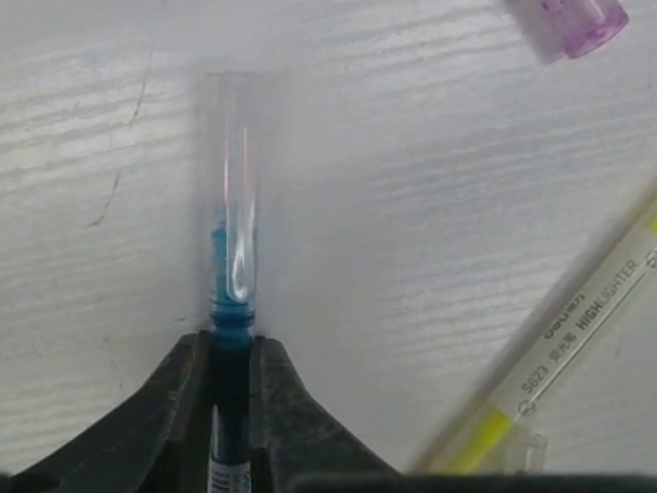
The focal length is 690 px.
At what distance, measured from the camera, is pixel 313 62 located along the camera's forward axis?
0.453ft

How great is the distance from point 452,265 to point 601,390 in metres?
0.046

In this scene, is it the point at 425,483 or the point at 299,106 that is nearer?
the point at 425,483

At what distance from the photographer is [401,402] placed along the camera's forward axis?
0.154 meters

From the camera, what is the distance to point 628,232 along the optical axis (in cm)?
15.1

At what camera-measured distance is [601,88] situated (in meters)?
0.145

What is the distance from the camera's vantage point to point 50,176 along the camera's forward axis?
13.7 cm

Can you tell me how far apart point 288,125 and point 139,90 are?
3.1 centimetres

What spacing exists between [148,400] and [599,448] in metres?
0.110

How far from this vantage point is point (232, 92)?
13.8 centimetres

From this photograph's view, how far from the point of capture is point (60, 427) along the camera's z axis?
14.8 cm

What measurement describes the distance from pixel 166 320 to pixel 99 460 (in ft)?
0.225

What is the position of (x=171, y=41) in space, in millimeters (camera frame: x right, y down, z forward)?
(-31, -40, 134)

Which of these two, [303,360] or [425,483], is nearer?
[425,483]

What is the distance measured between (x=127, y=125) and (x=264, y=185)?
0.030 meters

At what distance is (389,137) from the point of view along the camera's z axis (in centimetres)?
14.3

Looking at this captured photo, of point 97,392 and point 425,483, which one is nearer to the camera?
point 425,483

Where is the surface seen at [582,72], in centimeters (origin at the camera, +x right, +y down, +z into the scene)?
(5.0, -3.5, 14.4)

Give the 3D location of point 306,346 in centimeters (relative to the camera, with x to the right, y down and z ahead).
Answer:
(-0.5, 2.2, 15.0)

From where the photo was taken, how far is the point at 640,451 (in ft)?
0.535

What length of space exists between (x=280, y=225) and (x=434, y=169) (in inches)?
1.33
